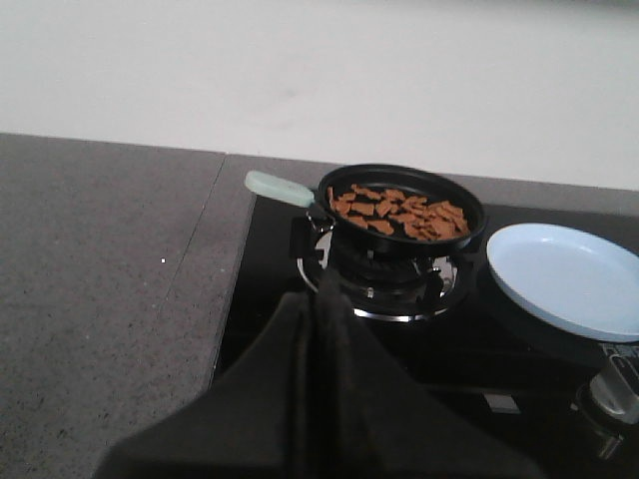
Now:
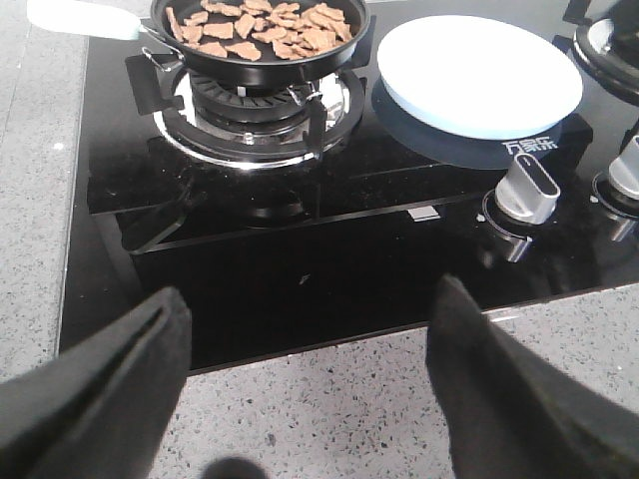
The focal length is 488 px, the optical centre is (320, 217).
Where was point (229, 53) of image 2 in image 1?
[369, 226]
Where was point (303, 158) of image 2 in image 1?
[413, 317]
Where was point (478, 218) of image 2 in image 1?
[572, 406]
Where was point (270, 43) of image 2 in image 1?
[402, 224]
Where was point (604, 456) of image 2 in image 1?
on the gripper
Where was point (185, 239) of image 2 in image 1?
hidden
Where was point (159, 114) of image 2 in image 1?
[300, 260]
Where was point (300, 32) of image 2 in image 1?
[426, 220]
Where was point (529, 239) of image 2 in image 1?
[621, 437]
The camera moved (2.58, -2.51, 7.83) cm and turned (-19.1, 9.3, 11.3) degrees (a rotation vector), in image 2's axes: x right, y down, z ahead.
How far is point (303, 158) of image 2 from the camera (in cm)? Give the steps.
Match in image 1: (413, 317)
Lens distortion: small
With the camera's turn undone = (413, 317) rotated by (19.1, -9.3, -11.3) degrees = (333, 141)
Parallax in x = 333 - 303 = 30 px
Pixels from centre = 333 - 320 = 13 px
Depth = (focal length * move right - pixels from centre * move ahead) / parallax = (488 * 2.58 - 13 * 7.83) / 30 = (1259.04 - 101.79) / 30 = 1157.25 / 30 = 38.6 cm
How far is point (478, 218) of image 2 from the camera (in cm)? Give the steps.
Match in image 1: (572, 406)
Lens distortion: small
With the camera's turn undone = (572, 406) rotated by (19.1, -9.3, -11.3) degrees = (482, 190)
Parallax in y = 190 - 218 = -28 px
Pixels from centre = 190 - 217 = -27 px
Depth = (focal length * move down - pixels from centre * move ahead) / parallax = (488 * (-2.51) - (-27) * 7.83) / (-28) = (-1224.88 - (-211.41)) / (-28) = -1013.47 / (-28) = 36.2 cm
